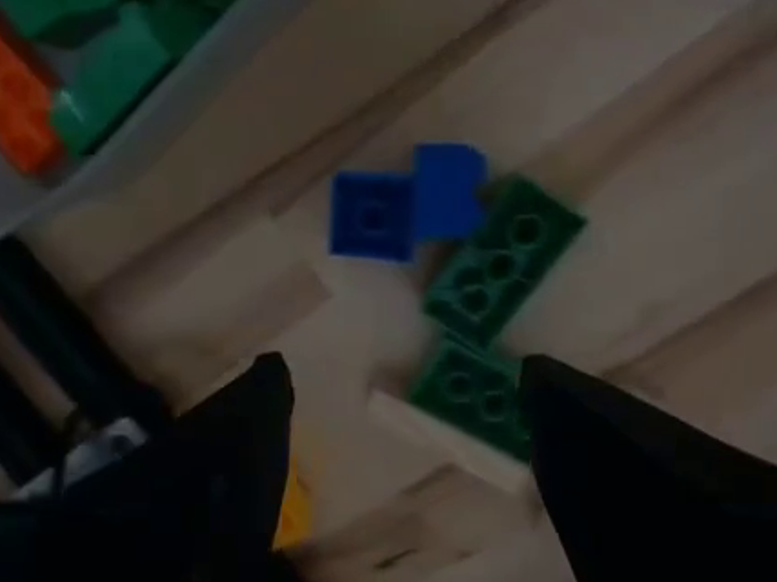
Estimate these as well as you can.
Question: Using only one horizontal arrow key, which one, right or left, walks a crosshair from the green brick at pixel column 494, row 271 onto the small blue cube at pixel column 373, row 197?
Answer: left

Question: After rotating the picture half a turn, is the small blue cube at pixel column 373, row 197 on the right or left of the green brick at pixel column 494, row 271?
Answer: right

Question: If a waterline drawn on the image rose steadily from its bottom edge, which of the small blue studded plastic brick at pixel column 450, row 166 or the green brick at pixel column 494, row 271 would it reach last?
Answer: the small blue studded plastic brick

Question: If pixels are streamed from the bottom row upward, does the small blue studded plastic brick at pixel column 450, row 166 arrive before the green brick at pixel column 494, row 271?
Answer: no

